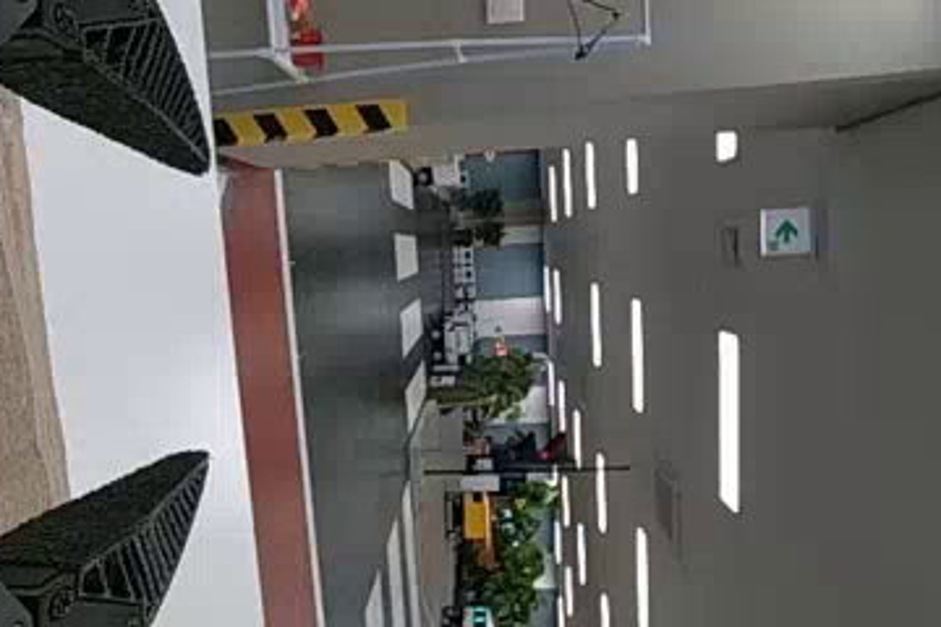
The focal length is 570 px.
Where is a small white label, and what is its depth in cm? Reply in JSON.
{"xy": [788, 223], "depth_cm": 276.5}
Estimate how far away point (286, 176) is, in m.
3.223
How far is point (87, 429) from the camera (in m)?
0.351
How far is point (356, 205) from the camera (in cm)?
493.0
